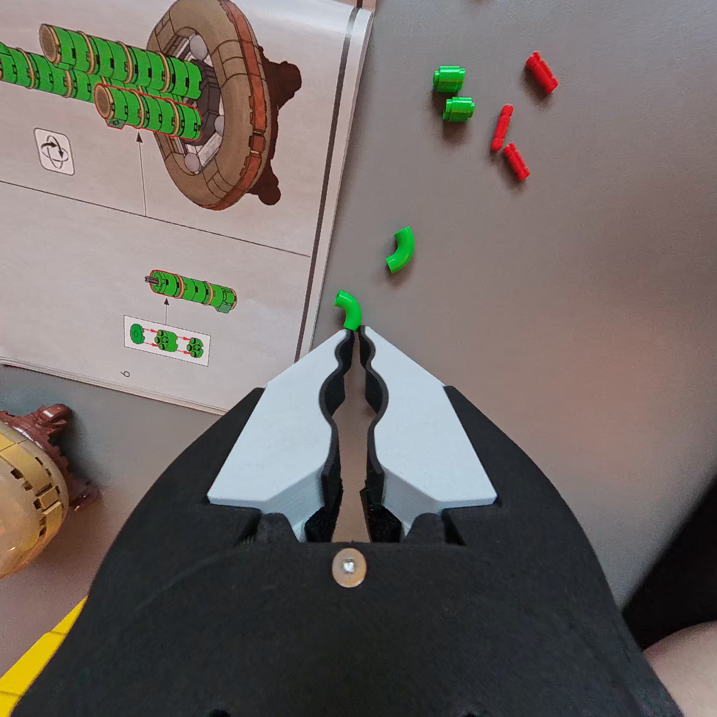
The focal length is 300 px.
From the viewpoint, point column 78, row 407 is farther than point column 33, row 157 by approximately 44 millimetres.
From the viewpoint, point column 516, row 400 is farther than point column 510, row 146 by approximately 39 millimetres.
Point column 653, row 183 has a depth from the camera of 131 millimetres.
